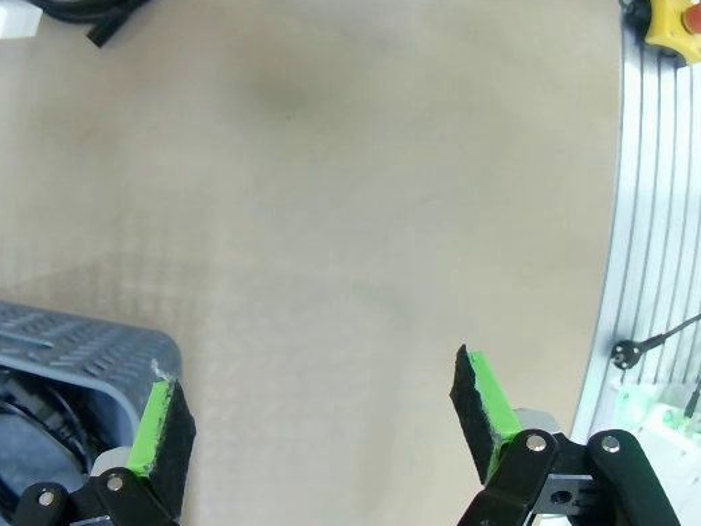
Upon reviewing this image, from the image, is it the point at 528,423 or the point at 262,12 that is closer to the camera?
the point at 528,423

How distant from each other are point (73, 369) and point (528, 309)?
11.93 inches

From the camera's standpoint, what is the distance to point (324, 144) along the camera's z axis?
319mm

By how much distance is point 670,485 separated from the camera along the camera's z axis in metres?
0.416

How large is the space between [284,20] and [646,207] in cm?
45.3

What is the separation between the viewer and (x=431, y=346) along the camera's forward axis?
13.52 inches

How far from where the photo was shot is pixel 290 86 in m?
0.312

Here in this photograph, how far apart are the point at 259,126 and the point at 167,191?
0.076m

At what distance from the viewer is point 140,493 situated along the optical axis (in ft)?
0.273

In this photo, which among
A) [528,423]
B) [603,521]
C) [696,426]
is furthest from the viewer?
[696,426]

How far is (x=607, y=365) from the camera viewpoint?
51.6 cm

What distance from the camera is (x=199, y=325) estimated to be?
325mm

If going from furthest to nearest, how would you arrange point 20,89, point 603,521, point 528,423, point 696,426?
point 696,426, point 20,89, point 528,423, point 603,521

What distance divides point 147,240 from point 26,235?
0.100 metres

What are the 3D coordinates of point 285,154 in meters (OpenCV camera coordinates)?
(-0.043, -0.072, 0.317)

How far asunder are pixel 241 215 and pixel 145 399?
0.142 m

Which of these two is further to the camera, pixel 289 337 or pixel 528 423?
pixel 289 337

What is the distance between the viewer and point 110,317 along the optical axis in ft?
1.042

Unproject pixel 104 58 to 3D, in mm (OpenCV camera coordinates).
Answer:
(-174, -146, 294)

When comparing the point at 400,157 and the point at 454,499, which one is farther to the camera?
the point at 454,499

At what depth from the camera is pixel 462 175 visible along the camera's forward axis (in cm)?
33.1

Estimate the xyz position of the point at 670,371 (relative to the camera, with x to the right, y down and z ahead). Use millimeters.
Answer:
(419, 141, 530)

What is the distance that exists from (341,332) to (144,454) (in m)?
0.242
